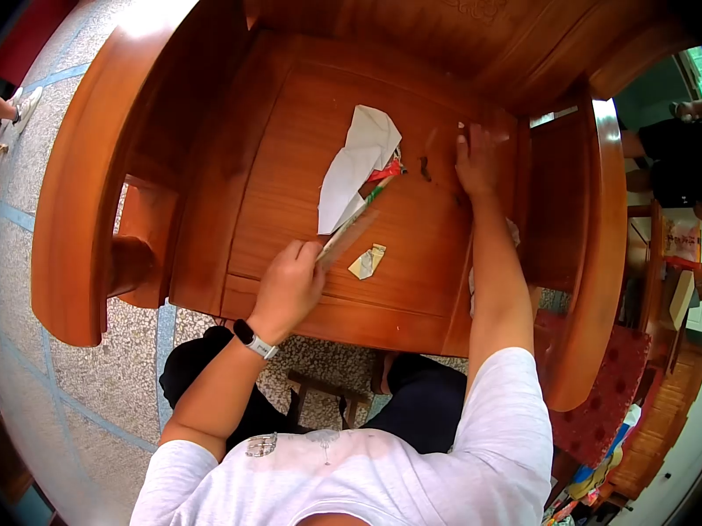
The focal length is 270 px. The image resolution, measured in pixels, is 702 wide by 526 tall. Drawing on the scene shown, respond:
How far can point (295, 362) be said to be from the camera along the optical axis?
2.631 ft

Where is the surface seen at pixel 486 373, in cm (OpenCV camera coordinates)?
(14.0, 11.4, 23.8)

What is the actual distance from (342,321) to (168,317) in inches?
25.69

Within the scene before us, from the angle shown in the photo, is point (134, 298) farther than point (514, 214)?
No

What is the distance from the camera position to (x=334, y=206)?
1.263ft

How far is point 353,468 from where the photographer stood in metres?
0.200

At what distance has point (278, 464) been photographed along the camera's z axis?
0.210 metres

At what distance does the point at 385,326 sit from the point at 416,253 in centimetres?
13.0

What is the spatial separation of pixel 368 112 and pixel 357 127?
0.035 metres

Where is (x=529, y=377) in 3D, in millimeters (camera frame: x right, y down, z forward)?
(179, 114, 209)

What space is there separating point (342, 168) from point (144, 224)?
0.318m

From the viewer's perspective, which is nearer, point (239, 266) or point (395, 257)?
point (239, 266)

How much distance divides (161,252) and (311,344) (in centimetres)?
56.6

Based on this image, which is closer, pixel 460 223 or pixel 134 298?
pixel 134 298

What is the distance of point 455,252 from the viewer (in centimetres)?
44.7

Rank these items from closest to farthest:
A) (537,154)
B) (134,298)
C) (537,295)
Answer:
1. (134,298)
2. (537,154)
3. (537,295)

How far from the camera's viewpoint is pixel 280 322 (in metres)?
0.317

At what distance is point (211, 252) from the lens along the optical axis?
37.7cm

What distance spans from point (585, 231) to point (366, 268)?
354mm

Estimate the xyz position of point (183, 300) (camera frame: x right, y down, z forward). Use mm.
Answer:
(-267, 59, 370)

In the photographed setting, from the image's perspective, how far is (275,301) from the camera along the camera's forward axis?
1.046 feet

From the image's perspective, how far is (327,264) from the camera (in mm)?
405

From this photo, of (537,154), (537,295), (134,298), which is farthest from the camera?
(537,295)
